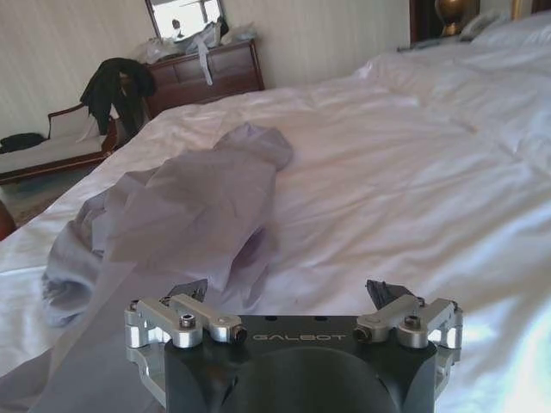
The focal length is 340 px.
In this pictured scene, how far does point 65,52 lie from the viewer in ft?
11.25

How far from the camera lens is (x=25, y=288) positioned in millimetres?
511

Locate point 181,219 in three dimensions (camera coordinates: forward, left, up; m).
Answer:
(0.404, 0.108, -0.014)

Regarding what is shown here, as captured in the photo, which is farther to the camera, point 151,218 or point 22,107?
point 22,107

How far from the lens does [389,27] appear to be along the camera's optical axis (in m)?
3.43

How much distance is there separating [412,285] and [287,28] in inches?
141.61

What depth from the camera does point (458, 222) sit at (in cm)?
44.2

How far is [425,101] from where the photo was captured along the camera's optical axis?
36.39 inches

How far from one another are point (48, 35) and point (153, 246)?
13.402ft

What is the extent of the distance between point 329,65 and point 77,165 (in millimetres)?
2756

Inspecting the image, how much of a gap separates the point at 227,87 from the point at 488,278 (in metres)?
3.14

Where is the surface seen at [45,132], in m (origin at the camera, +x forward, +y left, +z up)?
(3.774, 2.557, 0.865)

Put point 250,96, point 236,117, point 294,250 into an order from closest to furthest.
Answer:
point 294,250 → point 236,117 → point 250,96

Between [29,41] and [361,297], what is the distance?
4.32m

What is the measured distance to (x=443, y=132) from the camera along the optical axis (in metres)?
0.70

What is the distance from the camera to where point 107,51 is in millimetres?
3436

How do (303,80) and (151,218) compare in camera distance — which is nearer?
(151,218)

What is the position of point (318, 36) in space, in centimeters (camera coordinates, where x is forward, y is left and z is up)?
(345.4, -48.7, 177.3)

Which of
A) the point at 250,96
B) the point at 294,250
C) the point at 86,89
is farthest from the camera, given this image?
the point at 86,89

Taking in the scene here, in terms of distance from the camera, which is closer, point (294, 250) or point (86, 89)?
point (294, 250)

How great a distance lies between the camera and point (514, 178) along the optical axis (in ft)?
1.62

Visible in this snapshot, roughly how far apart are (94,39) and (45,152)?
1259 mm

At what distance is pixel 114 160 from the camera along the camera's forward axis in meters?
1.09
